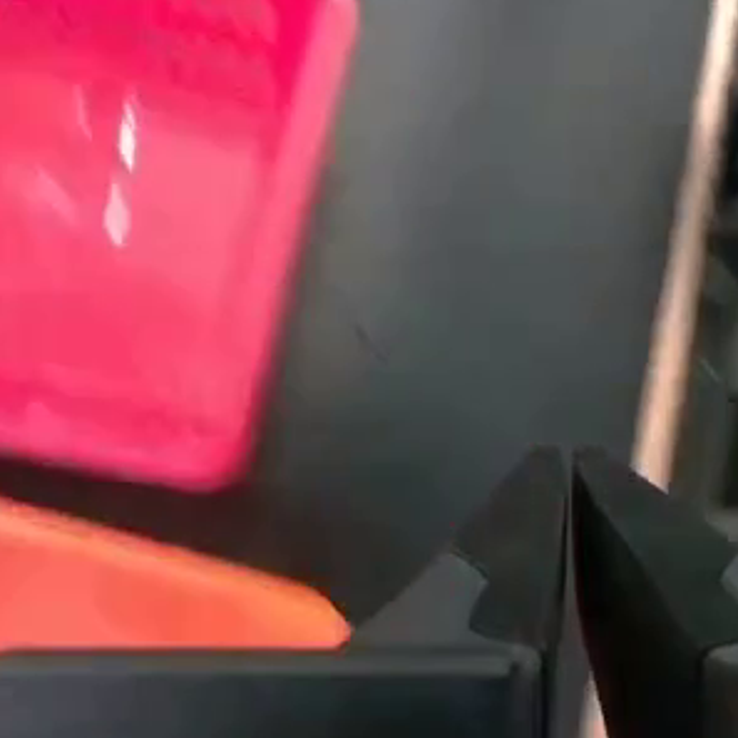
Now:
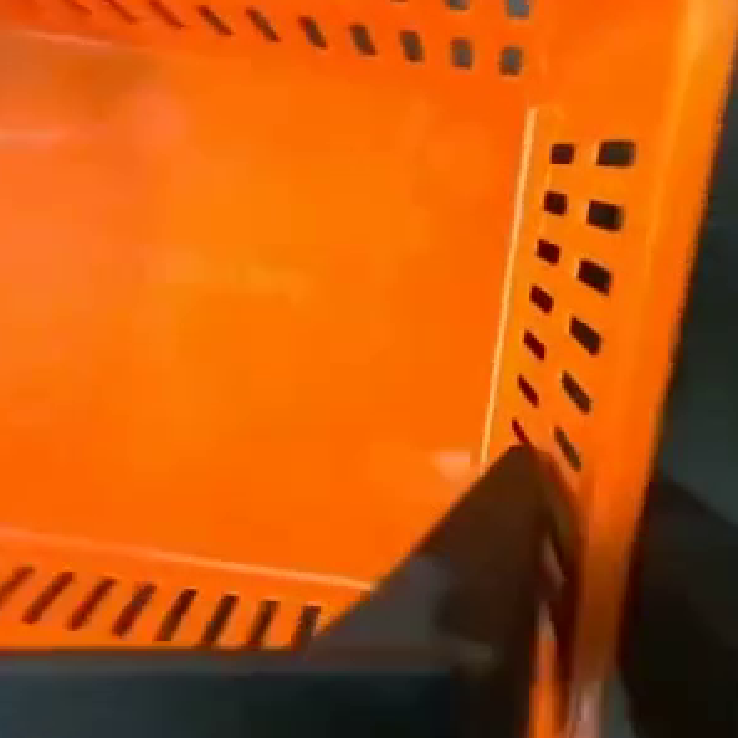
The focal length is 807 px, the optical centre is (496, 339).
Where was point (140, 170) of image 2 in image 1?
[24, 586]
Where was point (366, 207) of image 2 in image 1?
[185, 628]
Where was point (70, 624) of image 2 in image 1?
out of view
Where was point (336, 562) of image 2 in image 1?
out of view
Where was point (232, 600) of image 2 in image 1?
out of view
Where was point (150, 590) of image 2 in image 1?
out of view
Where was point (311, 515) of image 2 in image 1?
out of view
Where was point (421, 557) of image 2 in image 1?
on the gripper
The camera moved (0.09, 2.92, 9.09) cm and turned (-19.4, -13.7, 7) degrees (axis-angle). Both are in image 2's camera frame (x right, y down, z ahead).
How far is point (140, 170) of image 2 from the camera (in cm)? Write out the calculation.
Same point in image 1: (24, 586)
Lens distortion: small
Corrected for the turn = (24, 586) rotated by (19.4, 13.7, -7) degrees = (284, 332)
Disparity in y = 332 − 170 = 162 px
Pixels from centre = 332 − 339 = -7 px
Depth = (focal length × move down − pixels from centre × move ahead) ÷ disparity = (807 × 2.92 − (-7) × 9.09) ÷ 162 = (2356.44 − (-63.63)) ÷ 162 = 2420.07 ÷ 162 = 14.9 cm
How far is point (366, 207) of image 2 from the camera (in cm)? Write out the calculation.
Same point in image 1: (185, 628)
Lens distortion: small
Corrected for the turn = (185, 628) rotated by (19.4, 13.7, -7) degrees = (422, 356)
Disparity in y = 356 − 207 = 149 px
Pixels from centre = 356 − 339 = 17 px
Depth = (focal length × move down − pixels from centre × move ahead) ÷ disparity = (807 × 2.92 − 17 × 9.09) ÷ 149 = (2356.44 − 154.53) ÷ 149 = 2201.91 ÷ 149 = 14.8 cm
